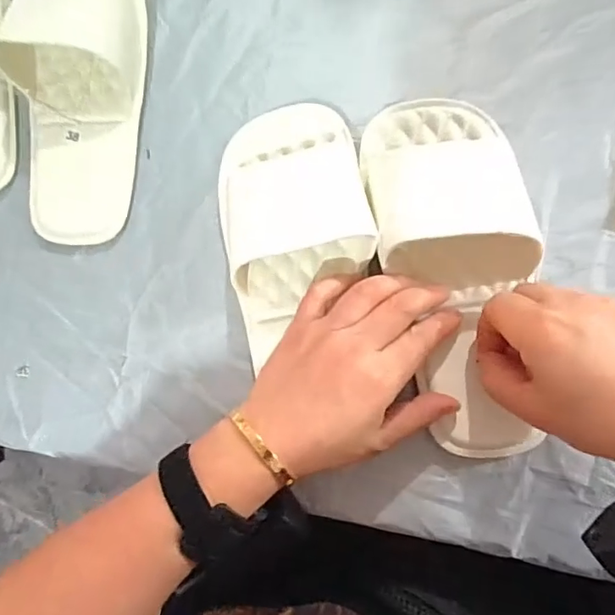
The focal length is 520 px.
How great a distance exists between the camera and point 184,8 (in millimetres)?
400

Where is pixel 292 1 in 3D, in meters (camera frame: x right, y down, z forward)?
(-0.012, -0.232, 0.393)

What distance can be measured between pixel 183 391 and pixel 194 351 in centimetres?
2.9

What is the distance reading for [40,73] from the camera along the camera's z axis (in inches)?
15.28

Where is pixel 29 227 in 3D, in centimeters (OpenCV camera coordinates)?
(-21.6, -6.2, 38.7)

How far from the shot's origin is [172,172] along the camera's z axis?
0.381 meters

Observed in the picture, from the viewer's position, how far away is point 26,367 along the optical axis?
1.220 feet

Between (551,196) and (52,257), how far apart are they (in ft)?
1.185

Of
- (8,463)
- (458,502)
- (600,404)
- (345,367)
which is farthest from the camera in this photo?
(8,463)

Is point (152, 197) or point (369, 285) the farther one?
point (152, 197)

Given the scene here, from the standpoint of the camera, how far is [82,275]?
380 millimetres

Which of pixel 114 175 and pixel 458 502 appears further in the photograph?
pixel 114 175

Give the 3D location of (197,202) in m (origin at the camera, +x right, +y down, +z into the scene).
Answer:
(-0.081, -0.078, 0.377)

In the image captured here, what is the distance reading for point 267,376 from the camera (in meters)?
0.321

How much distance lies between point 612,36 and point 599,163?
93mm

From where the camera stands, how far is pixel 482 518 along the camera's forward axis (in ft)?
1.114

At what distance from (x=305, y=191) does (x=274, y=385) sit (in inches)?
5.28

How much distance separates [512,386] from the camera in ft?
0.978

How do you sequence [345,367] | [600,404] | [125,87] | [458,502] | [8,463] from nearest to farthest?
[600,404] → [345,367] → [458,502] → [125,87] → [8,463]

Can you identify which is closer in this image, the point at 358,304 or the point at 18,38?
the point at 358,304

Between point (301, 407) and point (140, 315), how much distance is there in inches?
5.80

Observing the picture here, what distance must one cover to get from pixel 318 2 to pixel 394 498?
1.182ft

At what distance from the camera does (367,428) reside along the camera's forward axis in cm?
29.5
